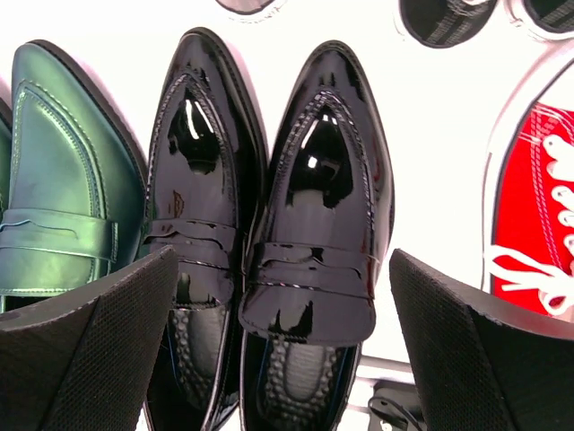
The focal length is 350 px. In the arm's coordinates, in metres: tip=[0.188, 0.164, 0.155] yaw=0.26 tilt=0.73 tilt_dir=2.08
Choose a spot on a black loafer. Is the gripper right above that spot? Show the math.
Black loafer: at (321, 238)
Where the gripper would land: (310, 222)
Offset right in the image ≈ 0.008 m
Offset up in the image ≈ -0.009 m
Image right, in the arm's axes = (cos(yaw), sin(yaw)) = (cos(0.26), sin(0.26)) = (0.966, 0.257)
Image up, in the arm's axes = (-sin(yaw), cos(yaw)) = (-0.257, 0.966)
Move = offset right × image right + offset up × image up = 0.008 × (0.966, 0.257) + (-0.009) × (-0.257, 0.966) = (0.010, -0.007) m
New position = tip + move = (0.188, 0.164) + (0.010, -0.007) = (0.198, 0.157) m
Distance to move = √(0.010² + (-0.007)²) = 0.012 m
Lined up (within 0.02 m)? 0.012 < 0.02, so yes
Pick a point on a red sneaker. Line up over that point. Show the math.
Red sneaker: at (529, 180)
Where the gripper would land: (310, 222)
Offset right in the image ≈ 0.137 m
Offset up in the image ≈ 0.030 m
Image right, in the arm's axes = (cos(yaw), sin(yaw)) = (cos(0.26), sin(0.26)) = (0.966, 0.257)
Image up, in the arm's axes = (-sin(yaw), cos(yaw)) = (-0.257, 0.966)
Move = offset right × image right + offset up × image up = 0.137 × (0.966, 0.257) + 0.030 × (-0.257, 0.966) = (0.125, 0.064) m
New position = tip + move = (0.188, 0.164) + (0.125, 0.064) = (0.313, 0.228) m
Distance to move = √(0.125² + 0.064²) = 0.140 m
Lined up before moving (within 0.02 m)? 0.140 ≥ 0.02, so no
